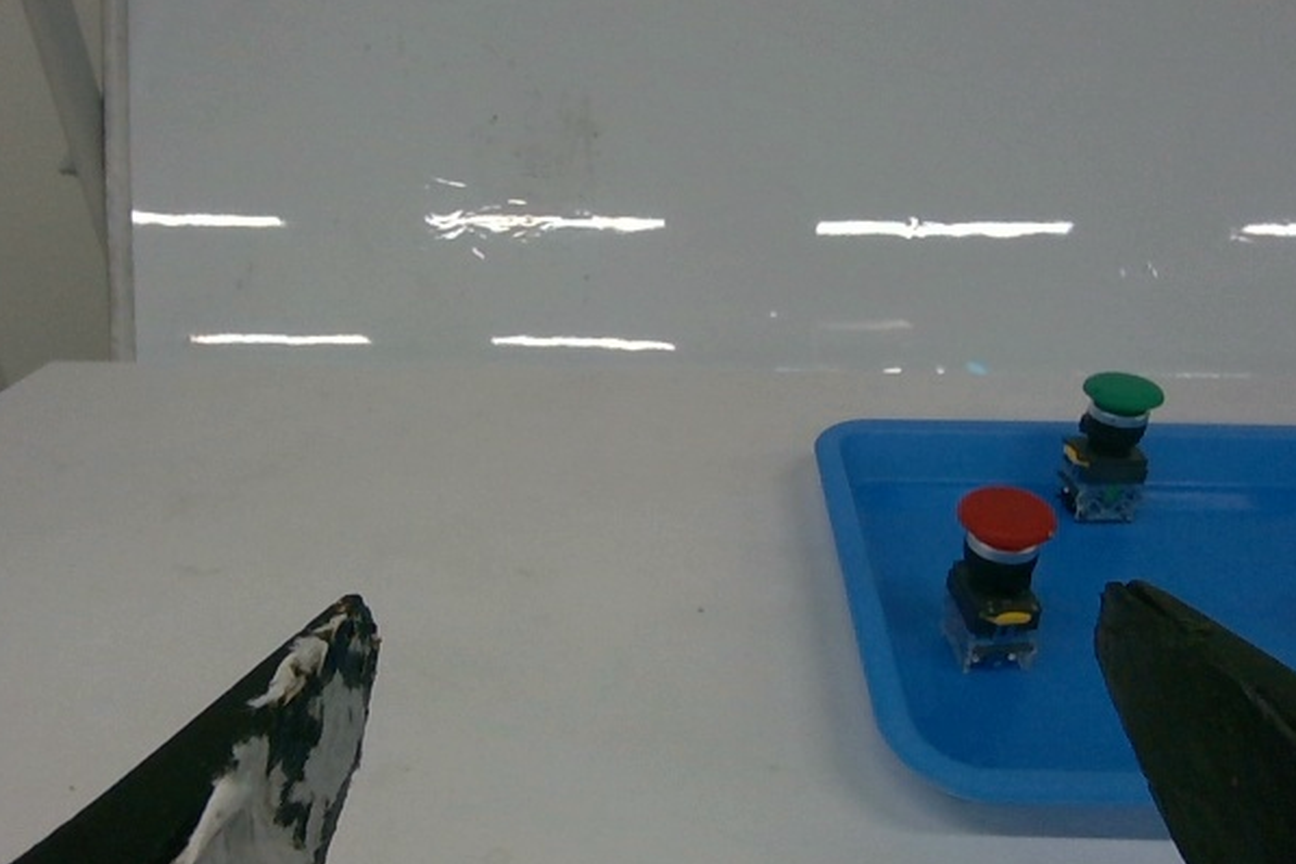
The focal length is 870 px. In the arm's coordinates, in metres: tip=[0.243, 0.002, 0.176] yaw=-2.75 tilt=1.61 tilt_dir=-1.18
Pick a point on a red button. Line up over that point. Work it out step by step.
Red button: pixel (999, 572)
Spot straight below the gripper: below the picture
Gap right in the picture ≈ 0.126 m
Gap up in the picture ≈ 0.201 m
Picture right, in the arm's axes = (cos(yaw), sin(yaw)) = (cos(-2.75), sin(-2.75)) = (-0.924, -0.382)
Picture up, in the arm's axes = (-sin(yaw), cos(yaw)) = (0.382, -0.924)
Move = gap right × picture right + gap up × picture up = 0.126 × (-0.924, -0.382) + 0.201 × (0.382, -0.924) = (-0.040, -0.234) m
Target = tip + move = (0.243, 0.002) + (-0.040, -0.234) = (0.203, -0.232) m
Distance to move = √((-0.040)² + (-0.234)²) = 0.237 m
Already lined up (within 0.02 m)? 0.237 ≥ 0.02, so no
